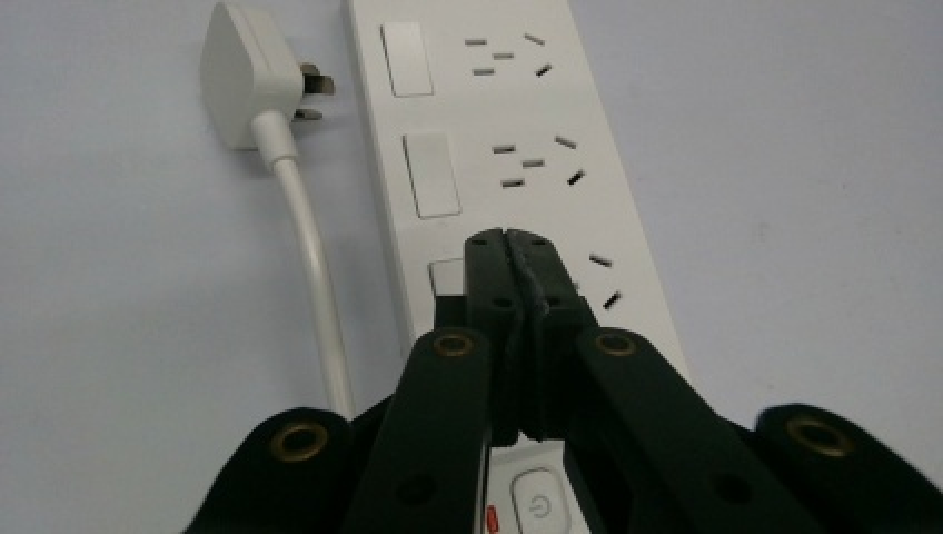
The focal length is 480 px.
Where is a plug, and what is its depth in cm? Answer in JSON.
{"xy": [256, 83], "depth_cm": 14.1}
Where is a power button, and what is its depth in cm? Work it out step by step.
Location: (541, 512)
Edge pixels: (517, 509), (564, 497)
Size in pixels = √((564 - 517)² + (509 - 497)²) = 49 px
Actual size ≈ 1.4 cm
Depth = focal length · actual size / size in pixels = 480 · 1.4 / 49 = 13.7 cm
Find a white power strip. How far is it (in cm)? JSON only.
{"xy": [497, 150], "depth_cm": 16.4}
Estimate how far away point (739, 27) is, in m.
0.246
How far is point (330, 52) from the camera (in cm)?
19.0
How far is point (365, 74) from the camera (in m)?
0.163
